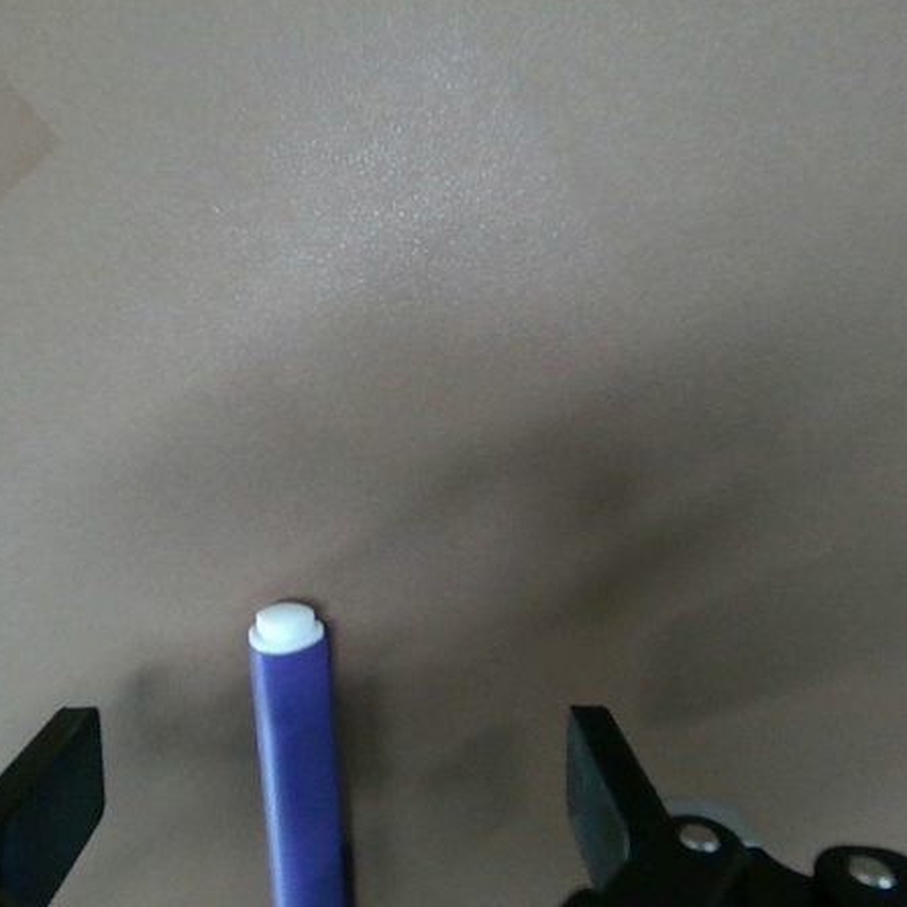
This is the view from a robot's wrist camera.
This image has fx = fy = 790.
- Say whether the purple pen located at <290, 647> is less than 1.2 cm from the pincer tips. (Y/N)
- N
